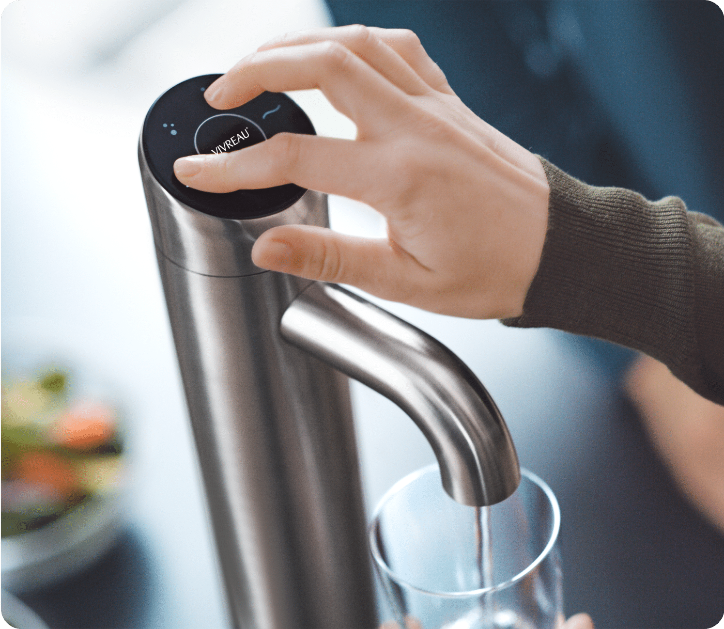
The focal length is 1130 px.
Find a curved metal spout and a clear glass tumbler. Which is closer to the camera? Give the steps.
Curved metal spout: pixel (412, 387), depth ≈ 39.7 cm
Clear glass tumbler: pixel (469, 557), depth ≈ 47.9 cm
Compare the depths: 39.7 < 47.9
Closer to the camera: curved metal spout
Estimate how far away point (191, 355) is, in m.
0.435
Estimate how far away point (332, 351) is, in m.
0.409
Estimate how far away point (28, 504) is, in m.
0.545
